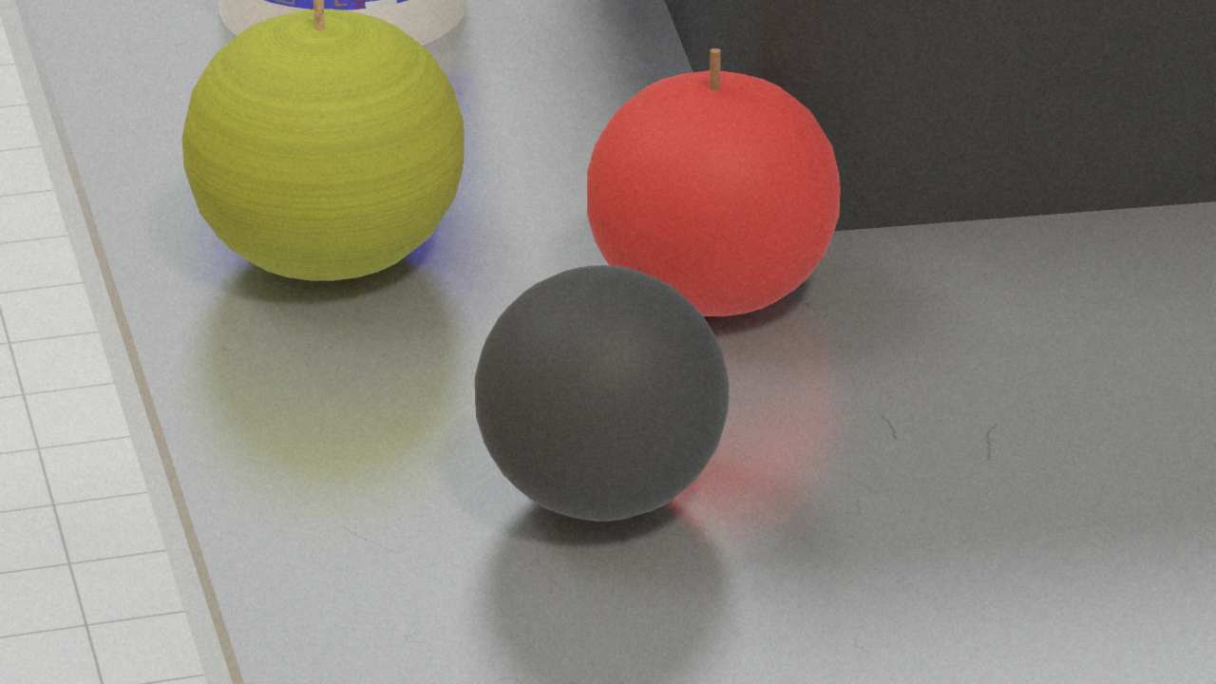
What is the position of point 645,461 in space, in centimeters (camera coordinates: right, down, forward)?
(0.8, 2.6, 90.9)

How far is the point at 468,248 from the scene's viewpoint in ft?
3.432

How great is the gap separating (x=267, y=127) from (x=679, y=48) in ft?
0.598

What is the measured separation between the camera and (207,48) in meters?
1.142

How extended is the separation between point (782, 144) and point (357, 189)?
10.1 cm

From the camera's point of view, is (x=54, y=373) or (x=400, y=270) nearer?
(x=400, y=270)

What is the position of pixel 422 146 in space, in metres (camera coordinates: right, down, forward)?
(-0.044, -0.047, 1.002)

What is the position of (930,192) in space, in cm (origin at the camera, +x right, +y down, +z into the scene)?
(8.1, -3.8, 105.3)

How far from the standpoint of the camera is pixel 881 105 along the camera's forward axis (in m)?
1.038

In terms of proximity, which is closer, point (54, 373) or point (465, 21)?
point (465, 21)

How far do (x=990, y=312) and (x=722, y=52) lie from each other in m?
0.112

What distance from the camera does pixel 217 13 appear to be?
1.161 meters

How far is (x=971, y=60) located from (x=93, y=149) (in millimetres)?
232

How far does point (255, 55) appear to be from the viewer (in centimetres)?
100.4

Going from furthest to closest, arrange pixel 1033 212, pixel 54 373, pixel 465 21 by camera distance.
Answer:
pixel 54 373 → pixel 465 21 → pixel 1033 212

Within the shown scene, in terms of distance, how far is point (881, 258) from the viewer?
1.042m

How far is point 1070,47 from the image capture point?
103.8 centimetres

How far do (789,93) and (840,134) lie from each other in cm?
1.8

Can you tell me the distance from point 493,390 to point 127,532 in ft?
4.150

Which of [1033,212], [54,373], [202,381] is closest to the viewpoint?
[202,381]

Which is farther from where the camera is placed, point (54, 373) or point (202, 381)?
point (54, 373)

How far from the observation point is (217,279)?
40.64 inches

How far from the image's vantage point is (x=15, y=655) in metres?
2.062
